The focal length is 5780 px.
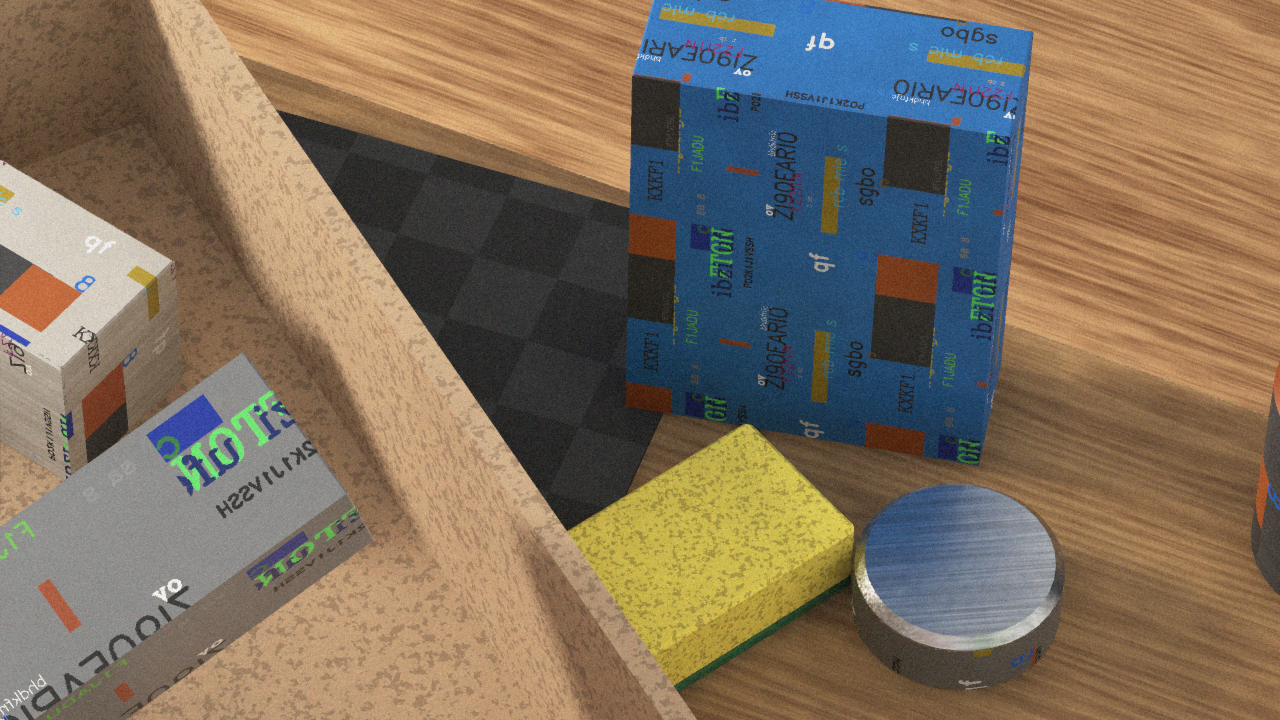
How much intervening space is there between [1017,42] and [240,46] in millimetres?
1272

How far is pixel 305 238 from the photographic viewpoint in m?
2.351

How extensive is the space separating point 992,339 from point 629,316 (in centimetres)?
15.0

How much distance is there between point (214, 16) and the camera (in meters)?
3.497

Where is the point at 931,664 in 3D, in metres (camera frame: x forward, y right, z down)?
(2.313, 0.117, 0.122)

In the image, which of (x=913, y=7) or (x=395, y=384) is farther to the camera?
(x=913, y=7)

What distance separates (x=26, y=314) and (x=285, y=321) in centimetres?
12.9

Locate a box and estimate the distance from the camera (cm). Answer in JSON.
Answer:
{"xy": [824, 219], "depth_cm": 230.0}

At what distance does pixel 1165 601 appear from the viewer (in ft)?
7.740

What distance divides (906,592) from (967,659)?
3.7 cm

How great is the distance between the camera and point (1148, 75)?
11.406ft

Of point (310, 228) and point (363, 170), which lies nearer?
point (310, 228)

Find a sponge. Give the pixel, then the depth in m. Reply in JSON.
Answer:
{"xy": [718, 553], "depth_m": 2.320}

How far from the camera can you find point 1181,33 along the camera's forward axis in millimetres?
3499

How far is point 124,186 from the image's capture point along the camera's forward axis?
248.7cm

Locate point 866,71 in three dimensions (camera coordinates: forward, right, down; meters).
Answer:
(2.260, 0.089, -0.113)

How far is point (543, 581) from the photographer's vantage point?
7.340ft

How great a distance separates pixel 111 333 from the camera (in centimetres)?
234.6
